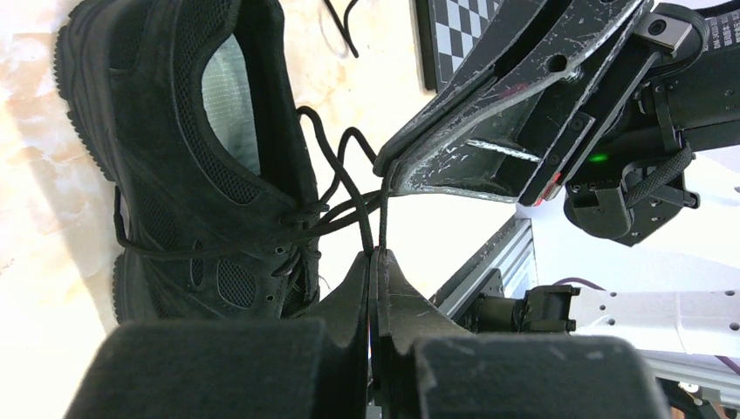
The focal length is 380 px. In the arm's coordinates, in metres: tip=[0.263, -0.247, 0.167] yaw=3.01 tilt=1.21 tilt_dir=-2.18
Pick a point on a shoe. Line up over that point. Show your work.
Shoe: pixel (224, 229)
Spot straight below the gripper: (285, 256)
Gap right in the picture ≈ -0.027 m
Gap up in the picture ≈ 0.013 m
Picture right, in the arm's axes = (cos(yaw), sin(yaw)) = (cos(3.01), sin(3.01)) = (-0.991, 0.131)
Picture up, in the arm's axes = (-sin(yaw), cos(yaw)) = (-0.131, -0.991)
Move = gap right · picture right + gap up · picture up = -0.027 · (-0.991, 0.131) + 0.013 · (-0.131, -0.991) = (0.025, -0.016) m
New position = tip + move = (0.263, -0.247) + (0.025, -0.016) = (0.288, -0.263) m
Length of the move = √(0.025² + (-0.016)²) = 0.030 m
Lined up before the move (within 0.02 m)? 0.030 ≥ 0.02, so no
